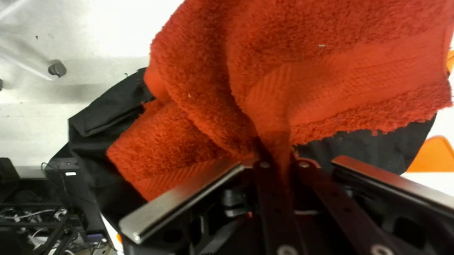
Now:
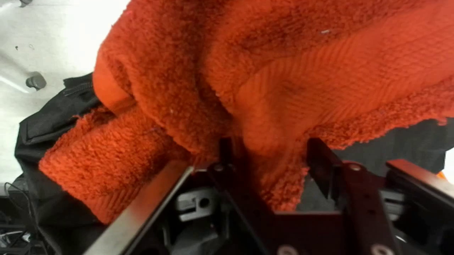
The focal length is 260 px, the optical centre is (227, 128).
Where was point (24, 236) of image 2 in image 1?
[56, 214]
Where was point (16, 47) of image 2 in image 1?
[36, 37]
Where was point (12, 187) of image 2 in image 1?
[48, 166]
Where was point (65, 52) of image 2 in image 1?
[82, 40]
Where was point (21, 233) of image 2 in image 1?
[53, 211]
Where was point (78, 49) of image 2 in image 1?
[95, 36]
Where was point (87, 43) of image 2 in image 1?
[103, 30]
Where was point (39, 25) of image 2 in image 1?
[57, 14]
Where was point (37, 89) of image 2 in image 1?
[59, 76]
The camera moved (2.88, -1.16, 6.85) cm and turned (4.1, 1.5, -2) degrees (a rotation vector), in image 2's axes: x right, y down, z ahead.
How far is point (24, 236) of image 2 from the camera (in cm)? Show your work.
Same point in image 1: (56, 214)
Lens distortion: small
Without the rotation = (56, 214) rotated by (-4.1, -1.5, 2) degrees = (38, 230)
Disparity in x = 38 - 24 = 14 px
Pixels from centre = 38 - 227 = -189 px
Depth = (focal length × move right - pixels from centre × move ahead) / disparity = (260 × 2.88 - (-189) × 6.85) / 14 = (748.8 - (-1294.65)) / 14 = 2043.45 / 14 = 146.0 cm
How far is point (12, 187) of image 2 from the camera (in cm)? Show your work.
Same point in image 1: (48, 166)
Lens distortion: small
Without the rotation = (48, 166) rotated by (-4.1, -1.5, 2) degrees = (34, 180)
Disparity in x = 34 - 12 = 22 px
Pixels from centre = 34 - 227 = -193 px
Depth = (focal length × move right - pixels from centre × move ahead) / disparity = (260 × 2.88 - (-193) × 6.85) / 22 = (748.8 - (-1322.05)) / 22 = 2070.85 / 22 = 94.1 cm
